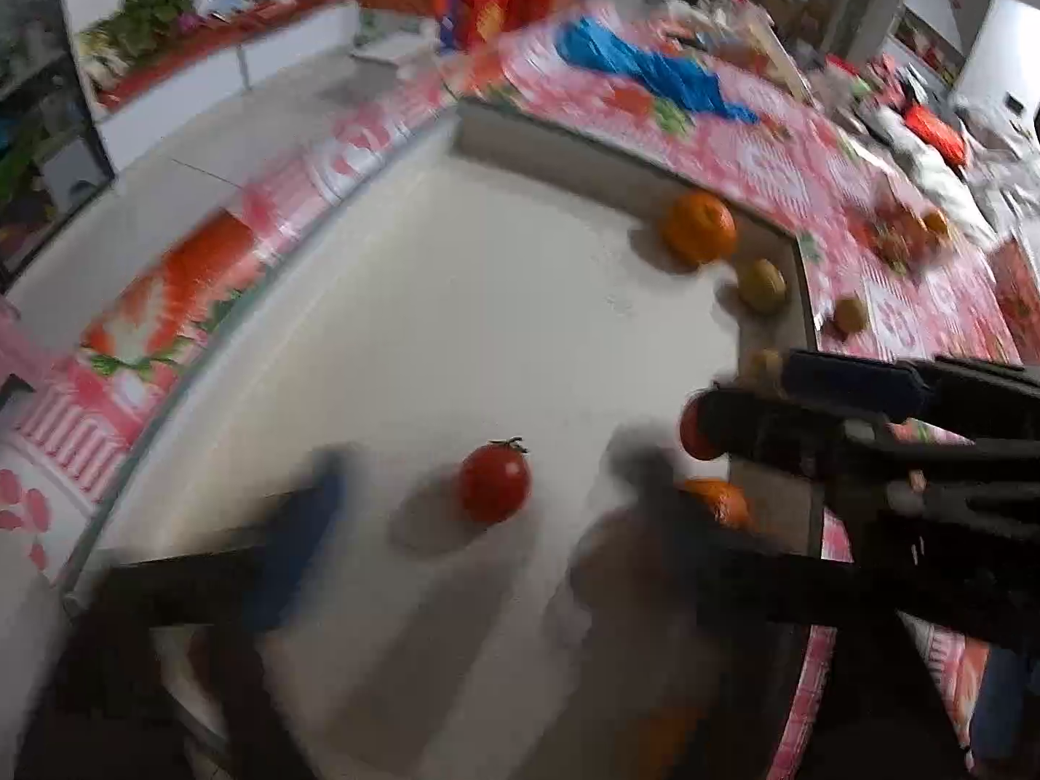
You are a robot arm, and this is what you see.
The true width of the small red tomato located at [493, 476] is 21 mm.
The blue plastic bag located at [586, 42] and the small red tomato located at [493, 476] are 415 mm apart.
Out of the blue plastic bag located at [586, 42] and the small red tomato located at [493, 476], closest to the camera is the small red tomato.
